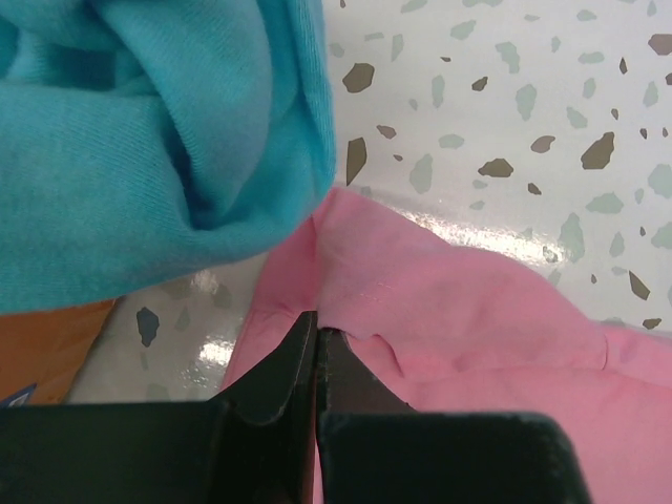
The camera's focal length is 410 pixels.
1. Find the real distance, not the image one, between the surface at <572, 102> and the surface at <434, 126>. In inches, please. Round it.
3 in
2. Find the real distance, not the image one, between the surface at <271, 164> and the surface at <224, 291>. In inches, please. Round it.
6 in
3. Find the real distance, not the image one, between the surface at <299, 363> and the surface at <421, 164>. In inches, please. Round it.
6 in
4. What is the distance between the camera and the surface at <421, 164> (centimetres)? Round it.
23 cm
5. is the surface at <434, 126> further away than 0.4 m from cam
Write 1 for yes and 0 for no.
0
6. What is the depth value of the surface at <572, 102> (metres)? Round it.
0.23 m
